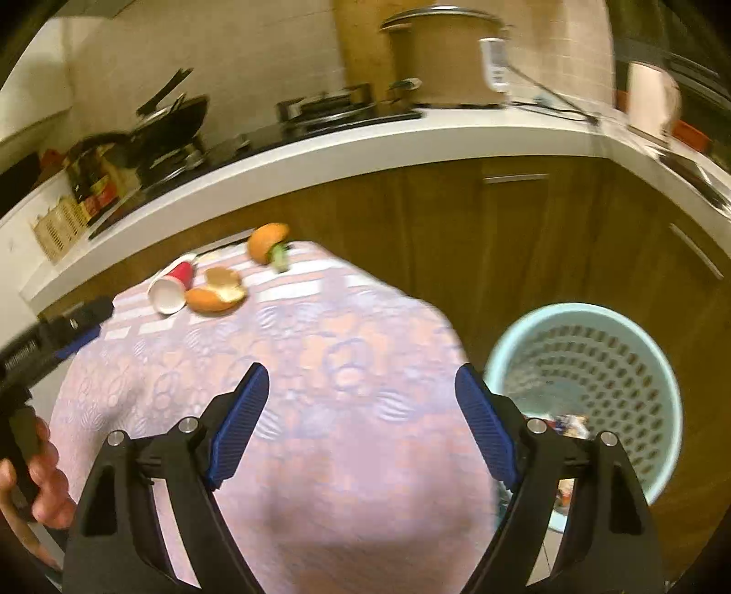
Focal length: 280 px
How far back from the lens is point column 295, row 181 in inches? 13.6
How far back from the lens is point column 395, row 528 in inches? 5.2
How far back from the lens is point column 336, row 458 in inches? 6.8
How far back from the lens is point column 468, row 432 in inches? 6.8
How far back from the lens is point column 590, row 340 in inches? 11.2
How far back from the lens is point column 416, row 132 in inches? 12.6
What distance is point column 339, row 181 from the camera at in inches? 14.5
